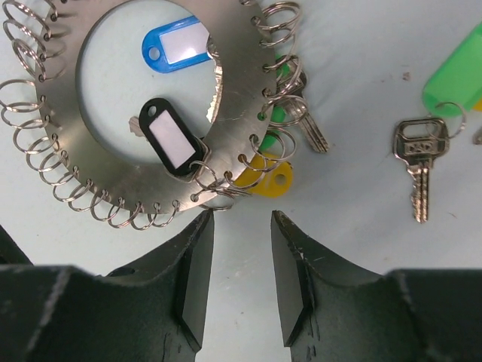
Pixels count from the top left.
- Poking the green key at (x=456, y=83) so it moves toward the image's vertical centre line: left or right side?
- Right.
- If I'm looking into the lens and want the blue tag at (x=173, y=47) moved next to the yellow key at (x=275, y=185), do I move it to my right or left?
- Left.
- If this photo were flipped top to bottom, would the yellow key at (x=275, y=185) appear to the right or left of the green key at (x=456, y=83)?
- Left.
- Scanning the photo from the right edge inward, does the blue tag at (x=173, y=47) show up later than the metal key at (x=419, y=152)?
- Yes.
